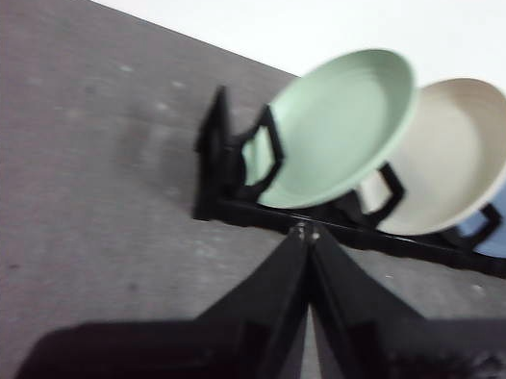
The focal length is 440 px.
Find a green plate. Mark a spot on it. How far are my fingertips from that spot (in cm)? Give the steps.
Where the fingertips would meet: pixel (311, 253), depth ≈ 12.3 cm
Green plate: pixel (335, 130), depth ≈ 44.3 cm
Forward = object depth − fingertip depth = 44.3 − 12.3 = 32.0 cm
Right of the fingertips ≈ 2.7 cm
Down from the fingertips ≈ -4.8 cm
Distance = √(forward² + right² + down²) = √(32.0² + 2.7² + (-4.8)²) = 32.5 cm
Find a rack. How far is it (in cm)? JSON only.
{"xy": [320, 216], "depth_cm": 44.0}
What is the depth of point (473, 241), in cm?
50.5
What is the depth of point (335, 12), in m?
0.77
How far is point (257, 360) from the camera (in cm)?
6.4
